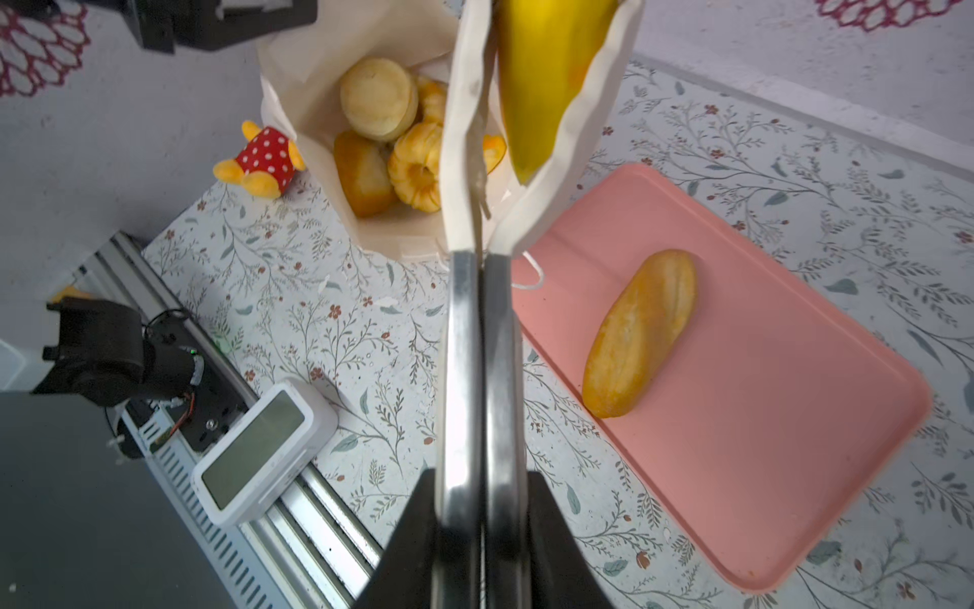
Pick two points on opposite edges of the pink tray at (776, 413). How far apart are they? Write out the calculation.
True size ≈ 27.0 cm
Edges: (621, 455), (784, 268)
Apparent size = sqrt((784 - 621)^2 + (455 - 268)^2) = 248 px
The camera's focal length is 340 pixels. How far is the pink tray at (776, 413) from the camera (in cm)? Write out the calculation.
Depth = focal length * true size / apparent size = 340 * 27.0 / 248 = 37.0 cm
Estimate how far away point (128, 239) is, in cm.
56.8
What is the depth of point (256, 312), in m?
0.476
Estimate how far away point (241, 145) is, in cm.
64.6
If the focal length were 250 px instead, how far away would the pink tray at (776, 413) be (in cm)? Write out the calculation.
Depth = focal length * true size / apparent size = 250 * 27.0 / 248 = 27.2 cm
